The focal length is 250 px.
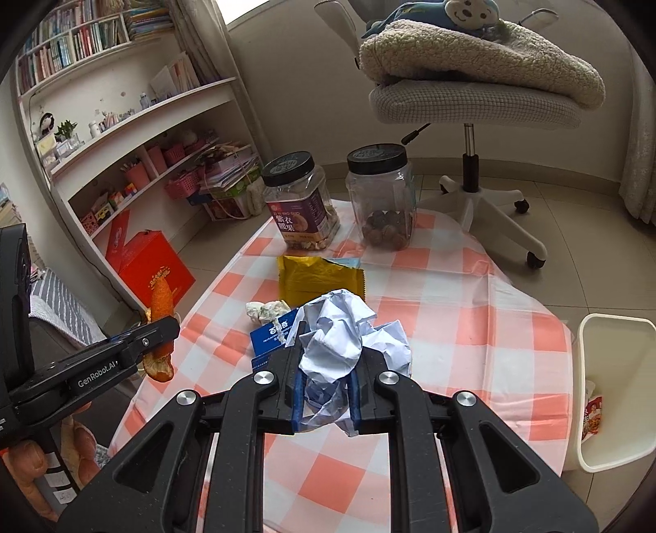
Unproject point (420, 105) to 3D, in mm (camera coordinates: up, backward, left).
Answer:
(259, -323, -148)

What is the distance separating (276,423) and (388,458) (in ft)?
0.70

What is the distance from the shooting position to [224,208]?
4.351 feet

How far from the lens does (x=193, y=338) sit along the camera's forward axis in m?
0.39

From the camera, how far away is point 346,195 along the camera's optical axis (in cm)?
118.0

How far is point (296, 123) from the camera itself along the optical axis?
3.850ft

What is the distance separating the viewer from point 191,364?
351 millimetres

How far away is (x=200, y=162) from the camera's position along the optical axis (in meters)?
1.13

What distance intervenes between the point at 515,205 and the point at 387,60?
77.1 cm

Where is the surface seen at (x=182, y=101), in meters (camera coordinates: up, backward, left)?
(0.716, -0.774, 0.627)

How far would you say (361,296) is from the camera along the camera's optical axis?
0.34 metres

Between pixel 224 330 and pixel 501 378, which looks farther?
pixel 224 330

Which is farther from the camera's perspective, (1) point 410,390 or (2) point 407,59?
(2) point 407,59

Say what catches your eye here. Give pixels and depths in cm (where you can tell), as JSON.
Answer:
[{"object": "office chair", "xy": [472, 102], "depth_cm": 28.8}, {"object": "white trash bin", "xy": [614, 394]}, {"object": "yellow snack wrapper", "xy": [315, 274], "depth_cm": 34.9}, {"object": "small crumpled tissue", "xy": [265, 309], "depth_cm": 35.4}, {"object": "red box", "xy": [152, 267], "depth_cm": 82.2}, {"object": "blue card packet", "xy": [272, 332], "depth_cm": 33.3}]

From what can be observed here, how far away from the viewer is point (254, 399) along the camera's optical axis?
6.5 cm

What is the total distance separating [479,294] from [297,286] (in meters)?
0.26

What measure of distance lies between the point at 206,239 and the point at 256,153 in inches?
21.89

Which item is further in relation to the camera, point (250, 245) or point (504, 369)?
point (250, 245)
